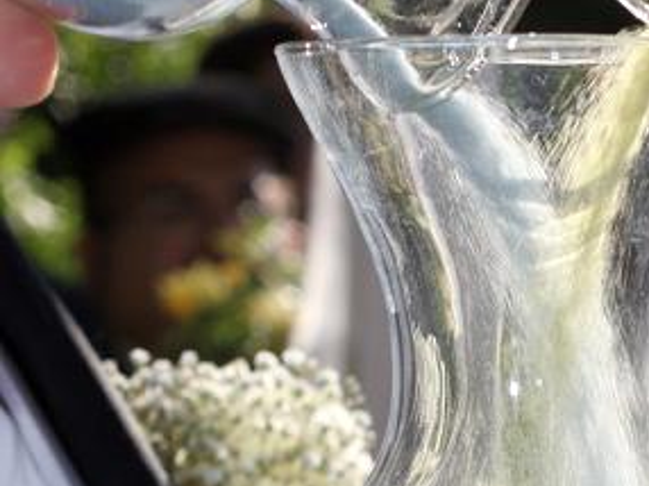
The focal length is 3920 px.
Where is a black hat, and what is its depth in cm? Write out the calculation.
Pixel: (162, 119)
Edges: (55, 137), (282, 110)
Size in the image = sqrt((282 - 55)^2 + (137 - 110)^2) = 229 px
Real size: about 24.9 cm
Distance from the camera = focal length * real size / size in the image = 3920 * 24.9 / 229 = 426.2 cm
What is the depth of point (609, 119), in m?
2.08
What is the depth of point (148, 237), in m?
4.24
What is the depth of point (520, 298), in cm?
209.3
